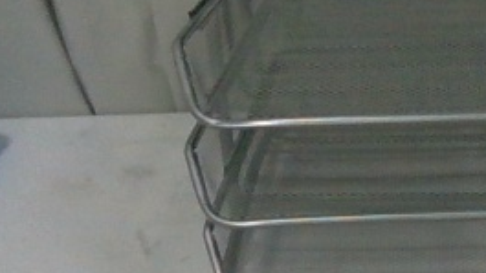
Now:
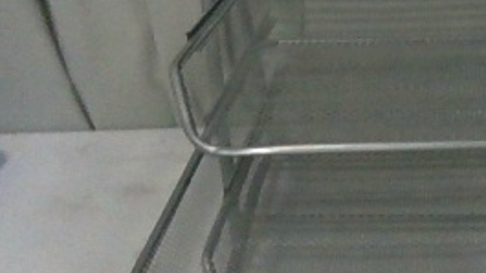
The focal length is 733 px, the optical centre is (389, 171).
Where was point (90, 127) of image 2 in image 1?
[91, 111]
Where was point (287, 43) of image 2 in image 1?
[285, 24]
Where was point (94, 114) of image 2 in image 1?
[95, 99]
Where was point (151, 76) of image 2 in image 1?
[151, 60]
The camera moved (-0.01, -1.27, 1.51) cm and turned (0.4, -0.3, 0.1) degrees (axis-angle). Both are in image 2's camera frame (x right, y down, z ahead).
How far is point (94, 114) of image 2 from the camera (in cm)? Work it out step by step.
In image 1: (95, 99)
Lens distortion: small
With the camera's turn undone = (95, 99) rotated by (-0.4, 0.3, -0.1) degrees = (100, 105)
Disparity in y = 105 - 114 = -9 px, too small to triangulate
Estimated depth ≈ 74.1 cm
